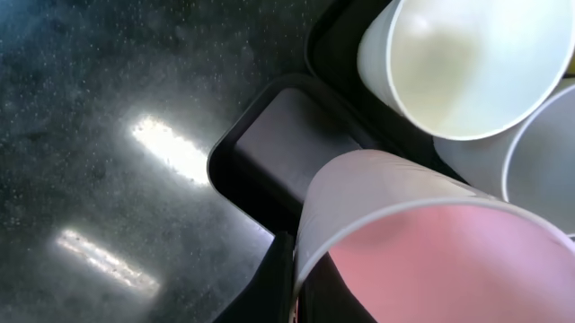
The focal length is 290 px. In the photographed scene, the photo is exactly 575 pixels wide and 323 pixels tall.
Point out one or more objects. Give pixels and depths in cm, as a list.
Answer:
- pink cup (431,256): 13.1 cm

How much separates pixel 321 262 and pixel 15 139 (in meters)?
0.239

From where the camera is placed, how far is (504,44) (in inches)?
5.05

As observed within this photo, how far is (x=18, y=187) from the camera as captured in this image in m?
0.212

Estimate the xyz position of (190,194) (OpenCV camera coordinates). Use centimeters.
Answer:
(-6.9, 2.4, 22.0)

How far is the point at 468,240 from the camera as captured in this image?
0.120 metres

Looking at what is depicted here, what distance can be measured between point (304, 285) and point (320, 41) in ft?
0.565

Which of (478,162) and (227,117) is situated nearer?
(478,162)

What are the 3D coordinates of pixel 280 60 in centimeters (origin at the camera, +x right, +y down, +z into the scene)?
(0.0, -7.0, 20.1)

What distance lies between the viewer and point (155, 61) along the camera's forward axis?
0.642 ft

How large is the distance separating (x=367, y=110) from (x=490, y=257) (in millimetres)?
126

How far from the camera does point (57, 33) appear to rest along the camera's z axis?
0.618 ft

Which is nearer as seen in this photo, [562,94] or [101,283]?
[562,94]

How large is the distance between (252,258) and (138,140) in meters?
0.126

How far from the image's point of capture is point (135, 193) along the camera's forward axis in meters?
0.217

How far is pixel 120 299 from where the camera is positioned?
0.782 ft

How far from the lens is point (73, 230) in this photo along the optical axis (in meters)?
0.222
